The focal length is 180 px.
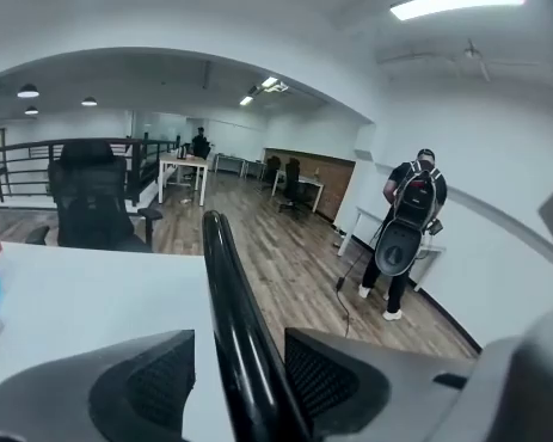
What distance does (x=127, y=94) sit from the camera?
3667 millimetres

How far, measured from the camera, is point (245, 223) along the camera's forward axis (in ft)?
9.148

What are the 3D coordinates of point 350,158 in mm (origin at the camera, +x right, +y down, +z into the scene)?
(1573, -1324, 3740)

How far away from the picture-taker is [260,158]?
5988 millimetres

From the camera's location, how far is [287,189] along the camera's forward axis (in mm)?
3883

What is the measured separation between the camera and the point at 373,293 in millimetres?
1966

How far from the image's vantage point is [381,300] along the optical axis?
187.1 cm

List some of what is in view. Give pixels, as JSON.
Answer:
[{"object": "backpack", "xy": [406, 220]}]

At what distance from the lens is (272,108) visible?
551.8 cm

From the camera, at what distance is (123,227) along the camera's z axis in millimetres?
915

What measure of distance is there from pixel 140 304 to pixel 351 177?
3.891 m

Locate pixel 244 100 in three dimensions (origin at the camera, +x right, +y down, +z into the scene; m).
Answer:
(-0.853, -3.692, 5.009)

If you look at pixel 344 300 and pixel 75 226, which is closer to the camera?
pixel 75 226

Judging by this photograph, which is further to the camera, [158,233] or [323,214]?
[323,214]

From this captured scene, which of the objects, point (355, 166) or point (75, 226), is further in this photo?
point (355, 166)

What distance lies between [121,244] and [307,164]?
4950 mm

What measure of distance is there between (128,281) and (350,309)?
179.2cm

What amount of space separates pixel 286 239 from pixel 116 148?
2.749m
